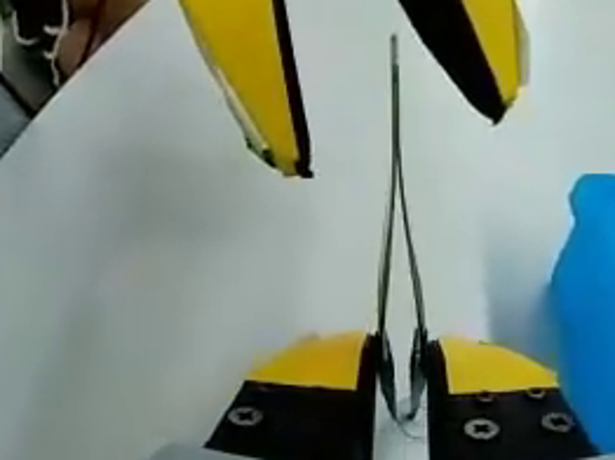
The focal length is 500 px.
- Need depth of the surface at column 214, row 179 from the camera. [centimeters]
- Depth: 23.4 cm.
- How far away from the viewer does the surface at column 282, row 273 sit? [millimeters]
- The depth is 199 mm.
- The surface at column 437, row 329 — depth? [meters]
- Maybe 0.178 m.
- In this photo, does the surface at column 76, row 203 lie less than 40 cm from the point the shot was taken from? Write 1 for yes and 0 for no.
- 1
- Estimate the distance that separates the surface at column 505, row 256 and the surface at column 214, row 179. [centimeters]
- The distance is about 13.7 cm.
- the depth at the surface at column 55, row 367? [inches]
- Maybe 6.6 in.
